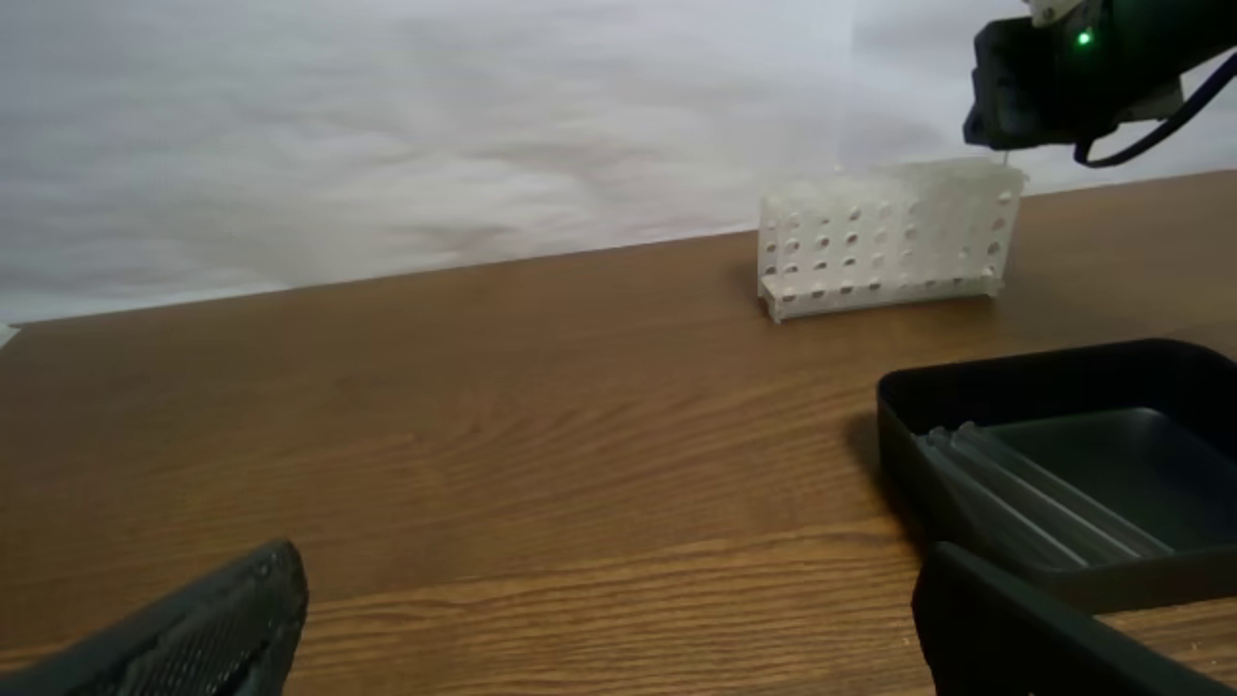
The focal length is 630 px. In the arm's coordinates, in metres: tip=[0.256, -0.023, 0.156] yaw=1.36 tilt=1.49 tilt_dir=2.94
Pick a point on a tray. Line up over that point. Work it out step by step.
Tray: pixel (909, 435)
Spot straight below the gripper: below the image
Gap right in the image ≈ 0.129 m
Gap up in the image ≈ 0.174 m
Image right, in the arm's axes = (cos(yaw), sin(yaw)) = (cos(1.36), sin(1.36)) = (0.209, 0.978)
Image up, in the arm's axes = (-sin(yaw), cos(yaw)) = (-0.978, 0.209)
Move = gap right × image right + gap up × image up = 0.129 × (0.209, 0.978) + 0.174 × (-0.978, 0.209) = (-0.143, 0.163) m
Target = tip + move = (0.256, -0.023) + (-0.143, 0.163) = (0.113, 0.140) m
Distance to move = √((-0.143)² + 0.163²) = 0.217 m
Lined up to begin with (within 0.02 m)? 0.217 ≥ 0.02, so no
